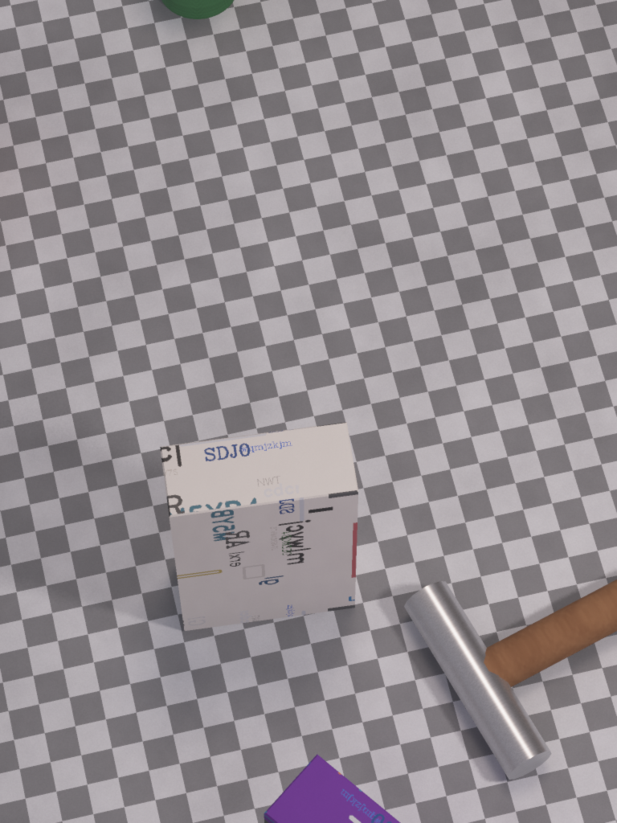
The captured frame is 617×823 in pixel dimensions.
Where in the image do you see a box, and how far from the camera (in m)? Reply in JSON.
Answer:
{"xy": [263, 525], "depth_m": 1.285}

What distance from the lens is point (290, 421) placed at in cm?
145.5

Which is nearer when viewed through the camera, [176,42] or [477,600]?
[477,600]

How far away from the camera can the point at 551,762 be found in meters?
1.365

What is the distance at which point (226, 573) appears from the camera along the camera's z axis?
1334mm

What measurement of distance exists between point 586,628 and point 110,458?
0.934 ft

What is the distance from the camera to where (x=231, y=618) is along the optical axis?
4.566 feet

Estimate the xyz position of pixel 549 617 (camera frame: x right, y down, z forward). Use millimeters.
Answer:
(129, 111, 1379)

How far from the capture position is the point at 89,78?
1557 millimetres

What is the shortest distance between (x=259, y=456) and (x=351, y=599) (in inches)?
5.92

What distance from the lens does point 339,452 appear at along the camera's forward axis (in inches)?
50.17

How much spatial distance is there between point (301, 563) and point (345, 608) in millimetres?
75

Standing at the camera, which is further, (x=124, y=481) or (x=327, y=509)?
(x=124, y=481)

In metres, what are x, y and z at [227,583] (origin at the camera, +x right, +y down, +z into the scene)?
(-0.042, 0.091, 1.347)

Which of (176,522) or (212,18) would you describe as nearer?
(176,522)

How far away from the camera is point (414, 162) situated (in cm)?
153.0

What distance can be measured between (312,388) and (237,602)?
0.501 feet

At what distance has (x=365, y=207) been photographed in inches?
59.70
